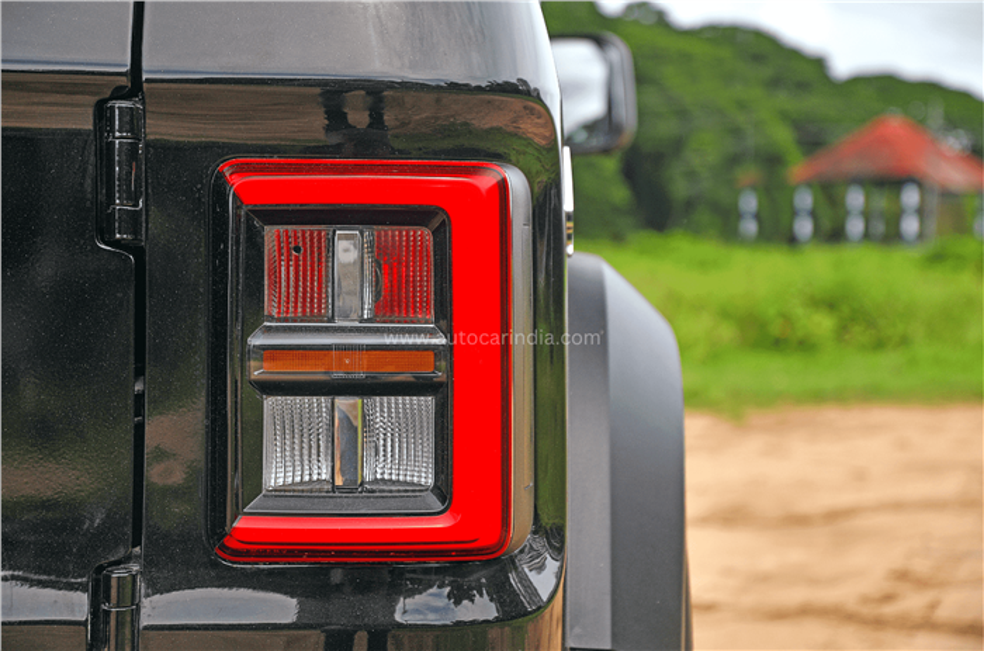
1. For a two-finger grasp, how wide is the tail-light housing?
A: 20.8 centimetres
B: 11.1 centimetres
A
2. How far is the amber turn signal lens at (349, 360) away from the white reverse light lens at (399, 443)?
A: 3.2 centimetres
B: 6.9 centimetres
B
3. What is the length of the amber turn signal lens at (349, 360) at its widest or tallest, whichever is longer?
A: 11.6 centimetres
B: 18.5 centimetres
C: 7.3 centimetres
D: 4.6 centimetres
A
